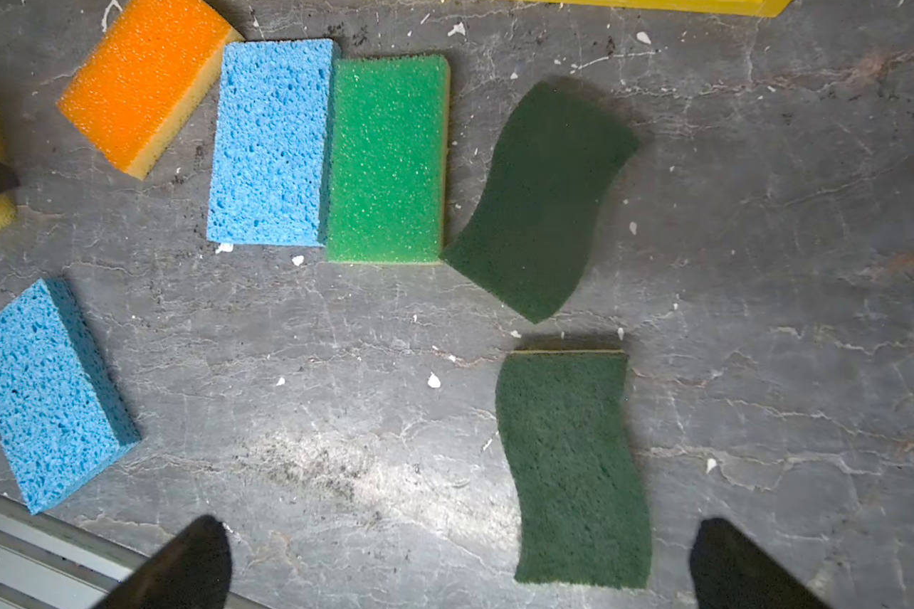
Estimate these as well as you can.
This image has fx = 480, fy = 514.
If a cloth were dragged sideways across the view toward the left, which would be the final one it met, the bright green sponge at (390, 94) or the orange sponge at (148, 73)?
the orange sponge
If a level laser beam moves downward across the image from its top, which of the orange sponge at (148, 73) or the light blue sponge at (58, 414) does it cross first?
the orange sponge
Which is nearer to bumping into the top border of the picture: the wavy dark green sponge at (561, 429) or the orange sponge at (148, 73)?
the orange sponge
If a cloth were dragged sideways across the view toward the right, which would be the final one it met, the orange sponge at (148, 73) or the bright green sponge at (390, 94)?
the bright green sponge
Does moving the light blue sponge at (58, 414) rightward, as the camera sees it, eat into the gap between it and the wavy dark green sponge at (561, 429)?
yes
If the light blue sponge at (58, 414) were dragged vertically to the bottom of the photo, would the bottom-right quarter contain it?
no
